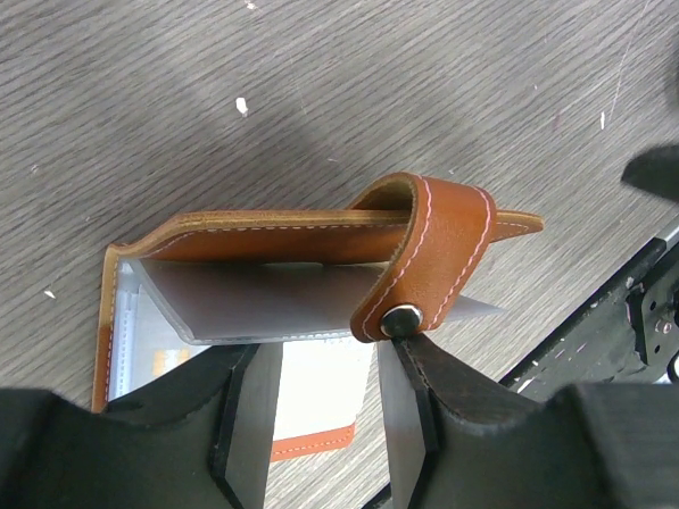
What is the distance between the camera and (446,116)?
19.6cm

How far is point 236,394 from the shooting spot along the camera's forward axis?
0.08m

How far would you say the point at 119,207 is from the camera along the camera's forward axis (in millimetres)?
145

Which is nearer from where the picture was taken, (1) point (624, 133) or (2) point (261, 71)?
(2) point (261, 71)

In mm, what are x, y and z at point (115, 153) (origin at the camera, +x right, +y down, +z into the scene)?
(-65, -29, 141)

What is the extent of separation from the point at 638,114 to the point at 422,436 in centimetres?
25.9

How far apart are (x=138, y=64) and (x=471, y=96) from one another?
127mm

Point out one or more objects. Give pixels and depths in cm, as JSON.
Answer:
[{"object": "whitish credit card", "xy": [321, 377], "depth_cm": 19.0}, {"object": "grey inner pocket", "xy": [253, 305], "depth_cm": 11.4}]

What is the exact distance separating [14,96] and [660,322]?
0.36 m

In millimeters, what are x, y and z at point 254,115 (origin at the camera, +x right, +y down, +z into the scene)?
(-27, -45, 157)

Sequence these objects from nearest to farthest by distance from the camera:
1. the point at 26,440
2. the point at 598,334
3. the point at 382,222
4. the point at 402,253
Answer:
the point at 26,440
the point at 402,253
the point at 382,222
the point at 598,334

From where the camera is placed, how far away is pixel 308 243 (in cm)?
12.3

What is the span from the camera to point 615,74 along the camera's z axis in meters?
0.24

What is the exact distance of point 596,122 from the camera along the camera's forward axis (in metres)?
0.24

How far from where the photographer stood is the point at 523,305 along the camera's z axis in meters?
0.26

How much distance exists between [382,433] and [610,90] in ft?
0.66

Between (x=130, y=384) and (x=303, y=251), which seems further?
(x=130, y=384)

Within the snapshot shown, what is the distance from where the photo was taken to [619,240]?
284 millimetres
